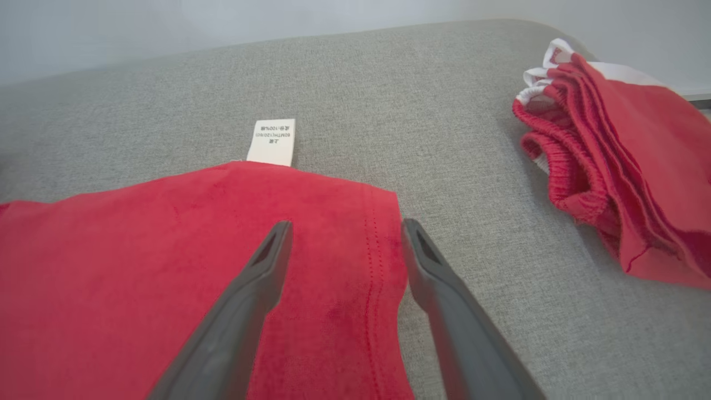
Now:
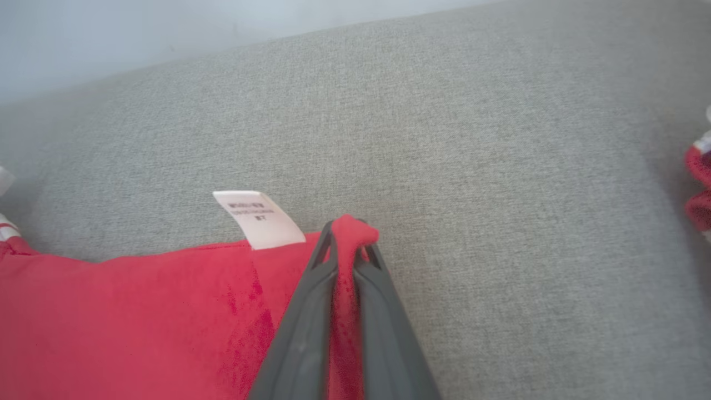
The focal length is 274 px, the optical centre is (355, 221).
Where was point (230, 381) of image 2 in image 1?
[168, 277]
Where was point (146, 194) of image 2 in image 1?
[100, 151]
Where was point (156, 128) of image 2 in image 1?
[111, 104]
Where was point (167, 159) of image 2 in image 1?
[120, 126]
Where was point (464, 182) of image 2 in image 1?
[366, 135]
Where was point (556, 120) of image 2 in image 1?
[435, 96]
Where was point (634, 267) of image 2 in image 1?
[484, 183]
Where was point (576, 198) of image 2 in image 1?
[445, 143]
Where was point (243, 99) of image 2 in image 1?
[192, 84]
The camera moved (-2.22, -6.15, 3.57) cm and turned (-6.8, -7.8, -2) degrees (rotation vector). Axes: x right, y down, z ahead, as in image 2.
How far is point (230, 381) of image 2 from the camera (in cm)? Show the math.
Same point in image 1: (168, 277)
Lens distortion: small
Without the rotation = (168, 277) rotated by (6.8, 7.8, 2) degrees = (219, 235)
Shift in y = 235 - 381 = -146 px
Pixels from centre = 235 - 221 = 14 px
Depth = (focal length × move down - pixels from centre × move ahead) / shift = (274 × (-6.15) - 14 × 3.57) / (-146) = (-1685.1 - 49.98) / (-146) = -1735.08 / (-146) = 11.9 cm
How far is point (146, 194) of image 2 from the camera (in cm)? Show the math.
Same point in image 1: (100, 151)
Lens distortion: too large to triangulate
Depth ≈ 16.7 cm
